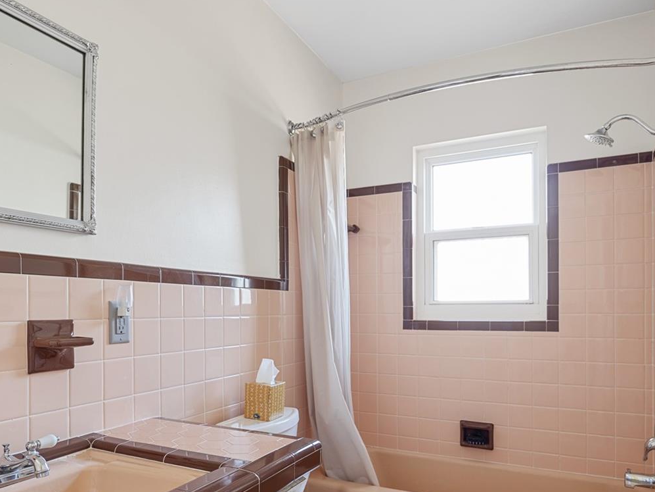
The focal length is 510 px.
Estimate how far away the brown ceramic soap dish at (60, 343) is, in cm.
131.0
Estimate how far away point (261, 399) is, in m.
1.990
